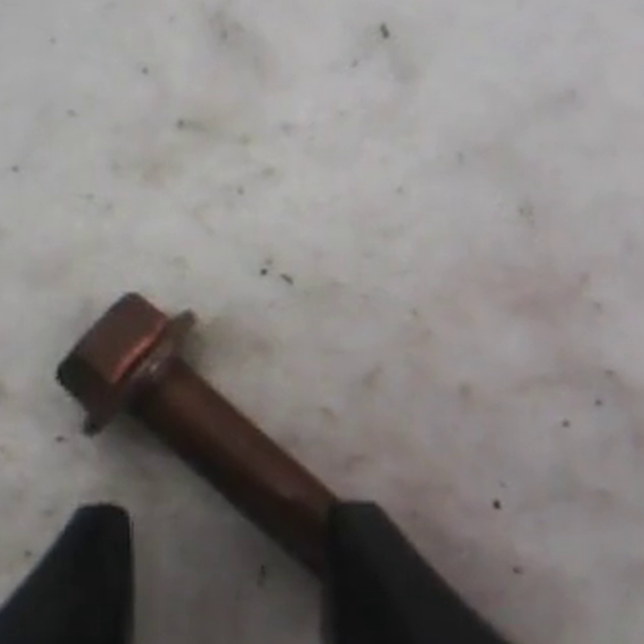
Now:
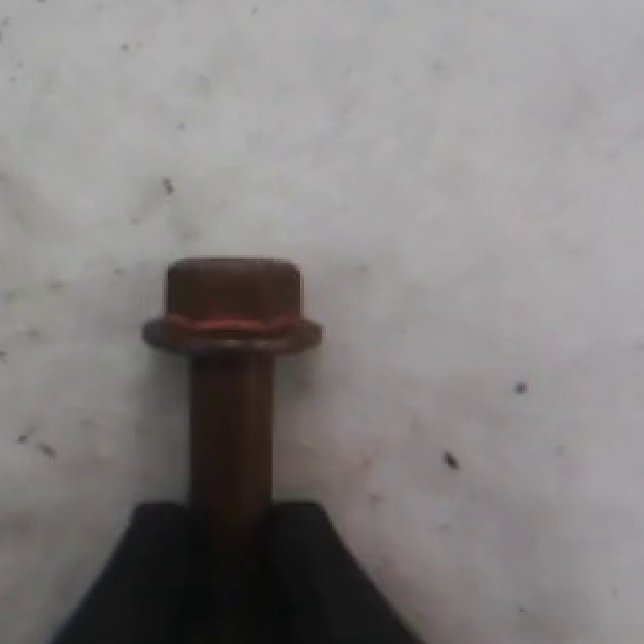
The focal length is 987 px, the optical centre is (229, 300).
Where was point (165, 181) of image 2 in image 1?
[381, 26]
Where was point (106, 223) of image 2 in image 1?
[329, 67]
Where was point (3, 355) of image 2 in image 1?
[241, 193]
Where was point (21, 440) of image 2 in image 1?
[260, 269]
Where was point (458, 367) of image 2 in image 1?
out of view
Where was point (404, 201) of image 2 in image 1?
[605, 29]
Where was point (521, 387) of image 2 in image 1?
out of view
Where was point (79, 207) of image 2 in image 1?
[305, 54]
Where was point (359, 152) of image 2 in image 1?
out of view
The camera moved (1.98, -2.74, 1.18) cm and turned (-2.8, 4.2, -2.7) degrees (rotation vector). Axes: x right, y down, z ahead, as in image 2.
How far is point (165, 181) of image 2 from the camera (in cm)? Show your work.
Match in image 1: (381, 26)
Lens distortion: small
Corrected for the turn = (381, 26) rotated by (2.8, -4.2, 2.7) degrees = (323, -18)
Disparity in y = -18 − 181 = -199 px
Pixels from centre = -18 − 300 = -318 px
Depth = (focal length × move down − pixels from centre × move ahead) ÷ disparity = (987 × (-2.74) − (-318) × 1.18) ÷ (-199) = (-2704.38 − (-375.24)) ÷ (-199) = -2329.14 ÷ (-199) = 11.7 cm
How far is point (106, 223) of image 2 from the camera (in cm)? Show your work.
Match in image 1: (329, 67)
Lens distortion: small
Corrected for the turn = (329, 67) rotated by (2.8, -4.2, 2.7) degrees = (269, 20)
Disparity in y = 20 − 223 = -203 px
Pixels from centre = 20 − 300 = -280 px
Depth = (focal length × move down − pixels from centre × move ahead) ÷ disparity = (987 × (-2.74) − (-280) × 1.18) ÷ (-203) = (-2704.38 − (-330.4)) ÷ (-203) = -2373.98 ÷ (-203) = 11.7 cm
